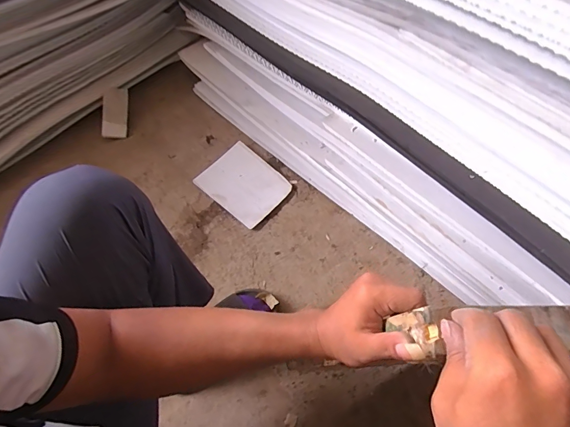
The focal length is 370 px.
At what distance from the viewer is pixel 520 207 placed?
597 millimetres

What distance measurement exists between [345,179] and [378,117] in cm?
19.4

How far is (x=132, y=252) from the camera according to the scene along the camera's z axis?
17.00 inches

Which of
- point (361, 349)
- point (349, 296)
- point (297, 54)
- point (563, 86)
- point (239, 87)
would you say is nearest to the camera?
point (361, 349)

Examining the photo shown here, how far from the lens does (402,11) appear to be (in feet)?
1.899

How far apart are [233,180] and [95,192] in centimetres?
59.9

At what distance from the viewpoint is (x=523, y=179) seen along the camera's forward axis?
1.898ft

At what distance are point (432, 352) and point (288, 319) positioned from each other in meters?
0.160

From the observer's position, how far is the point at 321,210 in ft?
3.128

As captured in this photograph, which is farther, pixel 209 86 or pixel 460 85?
pixel 209 86

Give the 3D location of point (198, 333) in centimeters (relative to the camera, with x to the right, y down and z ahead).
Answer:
(-8.8, 12.4, 38.0)

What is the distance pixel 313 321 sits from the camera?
38.1 centimetres

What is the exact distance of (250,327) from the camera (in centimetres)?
38.2

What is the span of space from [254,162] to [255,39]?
1.009 ft

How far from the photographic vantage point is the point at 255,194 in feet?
3.212

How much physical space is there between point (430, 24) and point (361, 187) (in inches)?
15.34

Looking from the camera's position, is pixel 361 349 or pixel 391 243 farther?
pixel 391 243

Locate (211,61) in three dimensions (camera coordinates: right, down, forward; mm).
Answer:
(-213, -442, 1100)

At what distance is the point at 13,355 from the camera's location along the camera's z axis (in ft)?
0.927

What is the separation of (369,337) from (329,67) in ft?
2.065

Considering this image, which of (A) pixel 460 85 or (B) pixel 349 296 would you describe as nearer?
(B) pixel 349 296

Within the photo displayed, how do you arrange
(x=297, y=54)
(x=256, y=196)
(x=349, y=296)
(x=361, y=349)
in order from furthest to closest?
1. (x=256, y=196)
2. (x=297, y=54)
3. (x=349, y=296)
4. (x=361, y=349)

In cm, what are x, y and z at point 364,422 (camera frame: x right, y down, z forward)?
(15.4, 40.5, 69.9)
